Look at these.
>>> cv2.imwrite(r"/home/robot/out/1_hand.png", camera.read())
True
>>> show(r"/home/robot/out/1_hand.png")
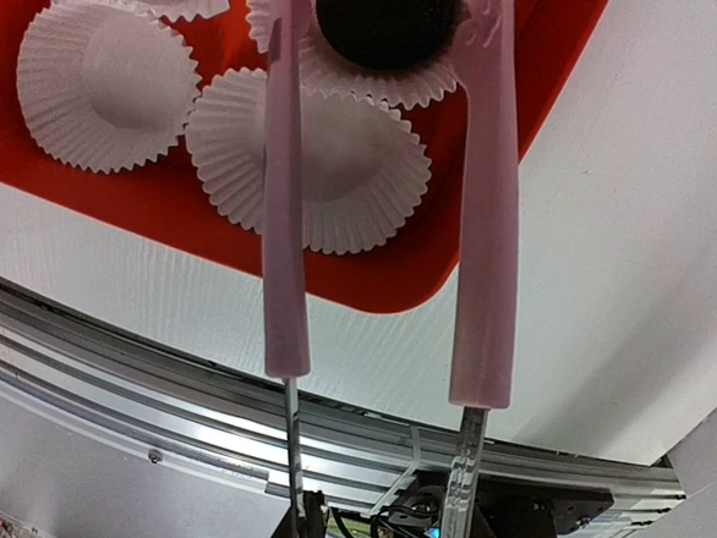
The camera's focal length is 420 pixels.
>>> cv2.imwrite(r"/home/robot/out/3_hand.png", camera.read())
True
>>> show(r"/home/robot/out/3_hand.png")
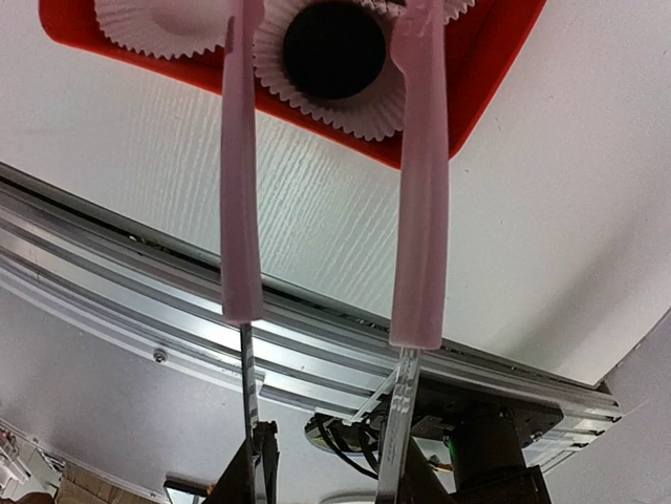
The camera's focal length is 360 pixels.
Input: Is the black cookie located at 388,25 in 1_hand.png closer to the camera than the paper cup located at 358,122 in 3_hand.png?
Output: yes
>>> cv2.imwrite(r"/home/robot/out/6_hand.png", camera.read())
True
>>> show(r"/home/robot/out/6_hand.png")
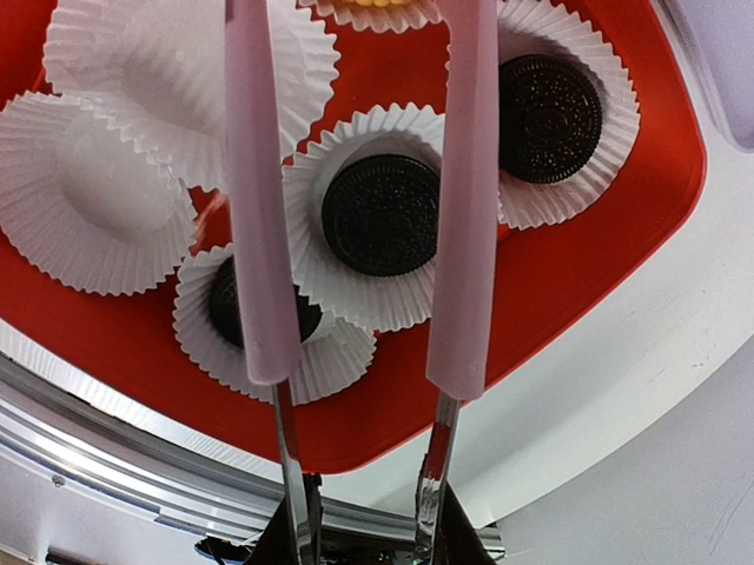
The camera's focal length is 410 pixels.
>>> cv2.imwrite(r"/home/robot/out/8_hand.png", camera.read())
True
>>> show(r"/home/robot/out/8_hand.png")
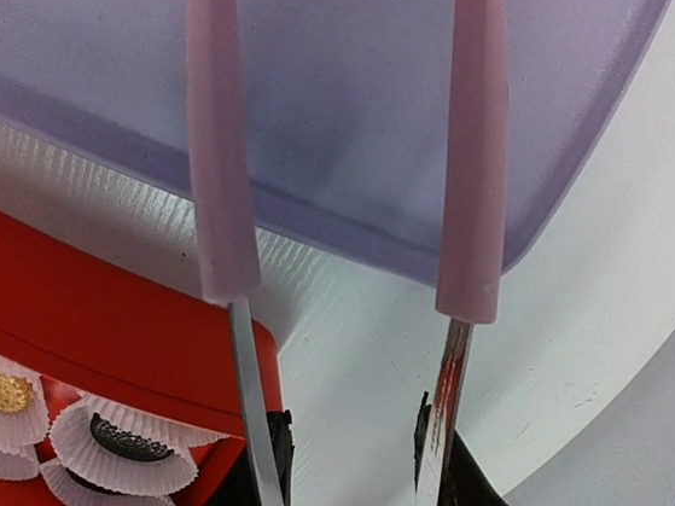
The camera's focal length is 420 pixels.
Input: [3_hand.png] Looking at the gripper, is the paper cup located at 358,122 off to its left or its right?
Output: right
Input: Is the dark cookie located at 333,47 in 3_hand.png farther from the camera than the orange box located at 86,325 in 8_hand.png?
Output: yes
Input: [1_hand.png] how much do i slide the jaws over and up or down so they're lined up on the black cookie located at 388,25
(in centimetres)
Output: 0.4 right and 11.4 up
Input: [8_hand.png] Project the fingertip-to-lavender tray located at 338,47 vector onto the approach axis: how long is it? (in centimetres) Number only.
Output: 7.5
